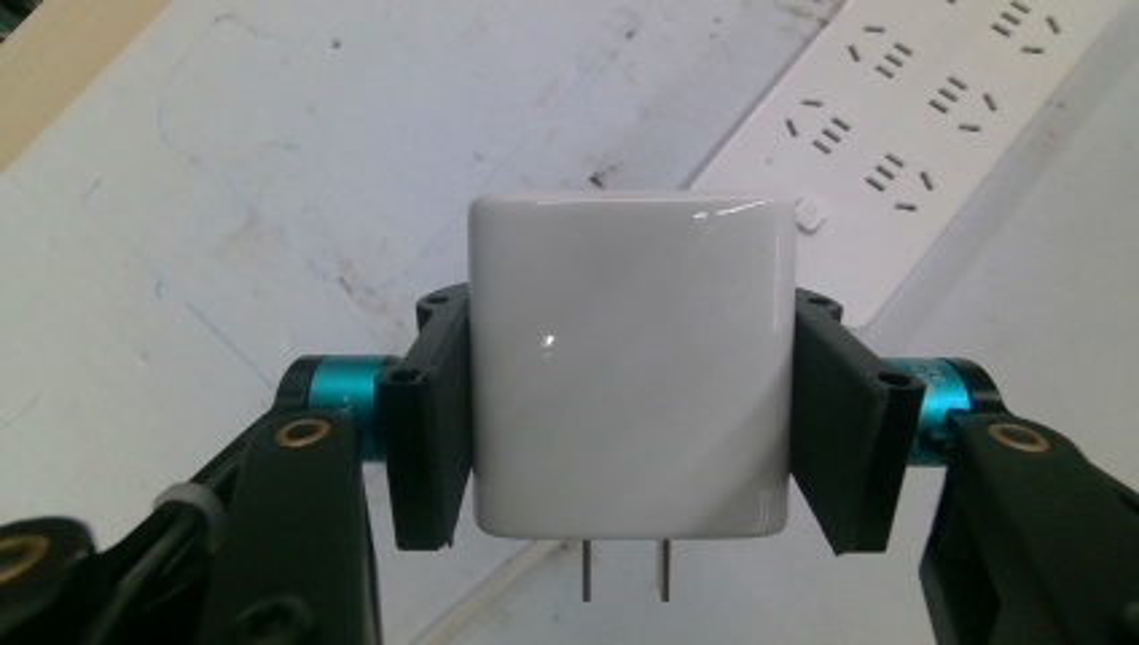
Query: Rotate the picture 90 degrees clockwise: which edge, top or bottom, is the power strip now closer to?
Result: bottom
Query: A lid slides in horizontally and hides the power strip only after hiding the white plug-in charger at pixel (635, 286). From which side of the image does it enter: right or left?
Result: left
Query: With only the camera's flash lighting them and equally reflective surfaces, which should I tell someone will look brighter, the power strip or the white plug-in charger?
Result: the white plug-in charger
